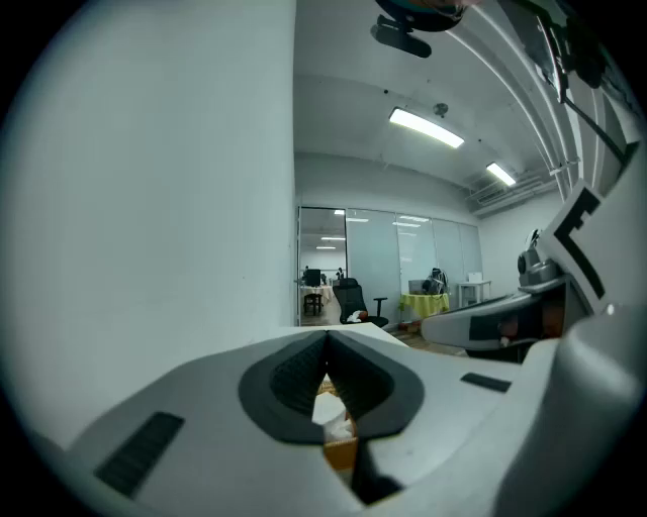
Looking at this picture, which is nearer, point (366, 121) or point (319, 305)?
point (366, 121)

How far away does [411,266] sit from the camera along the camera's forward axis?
281.7 cm

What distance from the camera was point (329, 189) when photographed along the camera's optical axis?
267.8cm

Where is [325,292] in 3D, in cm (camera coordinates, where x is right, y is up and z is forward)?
(-1.6, -85.3, 355.5)

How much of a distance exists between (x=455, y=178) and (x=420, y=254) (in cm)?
235.1

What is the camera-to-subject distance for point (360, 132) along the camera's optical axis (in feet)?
6.742

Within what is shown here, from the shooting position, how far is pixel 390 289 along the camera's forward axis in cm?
264.8

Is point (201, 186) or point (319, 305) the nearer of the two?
point (201, 186)

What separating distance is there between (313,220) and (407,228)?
1957mm

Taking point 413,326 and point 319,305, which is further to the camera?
point 319,305

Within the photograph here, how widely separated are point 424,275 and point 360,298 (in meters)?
1.676

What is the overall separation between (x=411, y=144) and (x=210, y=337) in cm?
343.5

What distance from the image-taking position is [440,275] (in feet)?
6.679

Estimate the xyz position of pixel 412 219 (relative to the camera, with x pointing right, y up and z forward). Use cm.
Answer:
(189.8, 80.9, 299.0)

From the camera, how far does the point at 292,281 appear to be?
6.125ft

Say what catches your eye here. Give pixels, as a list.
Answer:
- tissues (329, 408)

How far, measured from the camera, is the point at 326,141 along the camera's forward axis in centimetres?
226.3

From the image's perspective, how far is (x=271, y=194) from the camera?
68.5 centimetres
